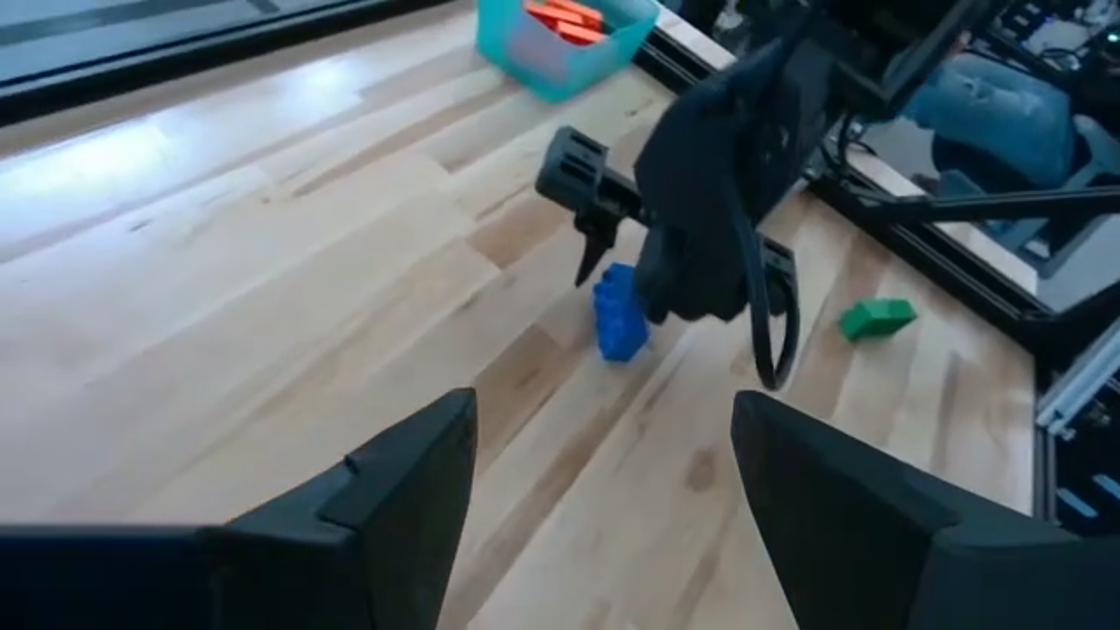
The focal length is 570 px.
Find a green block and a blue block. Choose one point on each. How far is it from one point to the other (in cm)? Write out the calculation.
Green block: at (877, 317), depth ≈ 49.3 cm
Blue block: at (620, 321), depth ≈ 38.8 cm
Gap across the image ≈ 23.6 cm
Depth gap = 49.3 - 38.8 = 10.5 cm
Distance = √(gap across the image² + depth gap²) = √(23.6² + 10.5²) = 25.8 cm
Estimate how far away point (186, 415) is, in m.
0.288
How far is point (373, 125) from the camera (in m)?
0.457
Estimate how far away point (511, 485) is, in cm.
32.6
